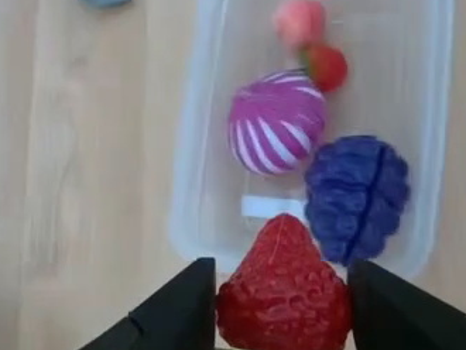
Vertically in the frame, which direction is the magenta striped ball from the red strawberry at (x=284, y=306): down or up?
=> up
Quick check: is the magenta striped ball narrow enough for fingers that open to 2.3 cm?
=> No
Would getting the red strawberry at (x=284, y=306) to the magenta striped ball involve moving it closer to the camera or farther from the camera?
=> farther
